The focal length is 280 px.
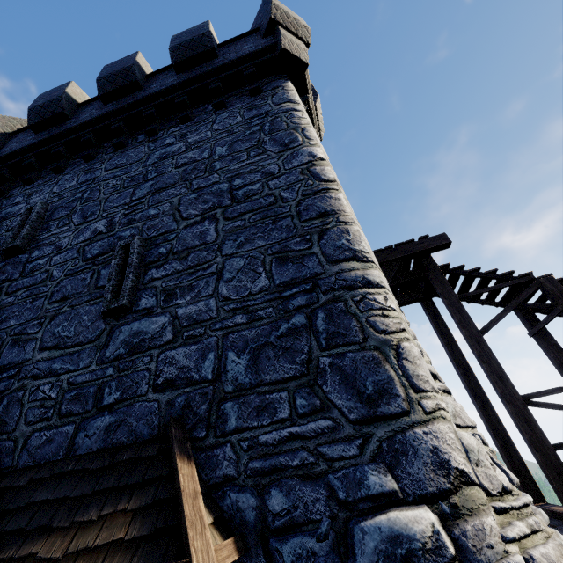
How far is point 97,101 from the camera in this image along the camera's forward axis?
30.1 ft

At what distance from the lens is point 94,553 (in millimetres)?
2270

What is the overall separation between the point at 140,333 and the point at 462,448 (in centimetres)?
407

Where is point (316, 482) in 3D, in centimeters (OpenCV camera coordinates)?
(32, 184, 257)

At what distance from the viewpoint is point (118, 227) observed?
18.8 feet

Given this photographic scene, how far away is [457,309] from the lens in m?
7.36

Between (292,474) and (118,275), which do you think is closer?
(292,474)

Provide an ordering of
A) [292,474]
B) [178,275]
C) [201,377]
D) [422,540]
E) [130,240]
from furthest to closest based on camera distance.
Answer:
[130,240] > [178,275] > [201,377] > [292,474] > [422,540]

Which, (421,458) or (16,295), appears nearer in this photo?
(421,458)

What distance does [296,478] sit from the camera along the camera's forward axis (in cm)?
263

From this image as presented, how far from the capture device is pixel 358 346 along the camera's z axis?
313 cm

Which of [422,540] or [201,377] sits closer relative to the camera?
[422,540]

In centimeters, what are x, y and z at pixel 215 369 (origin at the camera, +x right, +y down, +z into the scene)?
(-80, 107, 346)

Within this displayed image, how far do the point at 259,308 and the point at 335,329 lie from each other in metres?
1.06

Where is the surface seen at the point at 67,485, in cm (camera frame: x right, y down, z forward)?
(-226, 215, 297)

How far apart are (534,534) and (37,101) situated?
14532 millimetres

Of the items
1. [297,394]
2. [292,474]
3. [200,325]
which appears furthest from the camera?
[200,325]

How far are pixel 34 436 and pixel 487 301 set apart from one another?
36.0 feet

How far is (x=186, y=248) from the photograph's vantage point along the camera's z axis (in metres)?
4.82

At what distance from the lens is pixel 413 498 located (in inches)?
92.0

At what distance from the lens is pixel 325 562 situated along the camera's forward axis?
224 cm

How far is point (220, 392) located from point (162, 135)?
23.7ft

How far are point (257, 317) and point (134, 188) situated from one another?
4.84 metres
